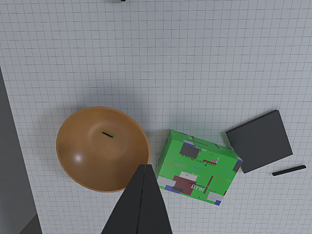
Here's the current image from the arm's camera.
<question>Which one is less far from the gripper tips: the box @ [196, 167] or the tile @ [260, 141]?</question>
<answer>The box.</answer>
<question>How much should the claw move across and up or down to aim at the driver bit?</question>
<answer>Right: 0.239m and down: 0.062m.</answer>
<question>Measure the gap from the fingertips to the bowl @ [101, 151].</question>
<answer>Approximately 0.131m.</answer>
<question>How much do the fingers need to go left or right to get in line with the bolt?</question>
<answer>Left: 0.066m.</answer>
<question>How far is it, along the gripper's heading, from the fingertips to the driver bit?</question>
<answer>Approximately 0.090m.</answer>
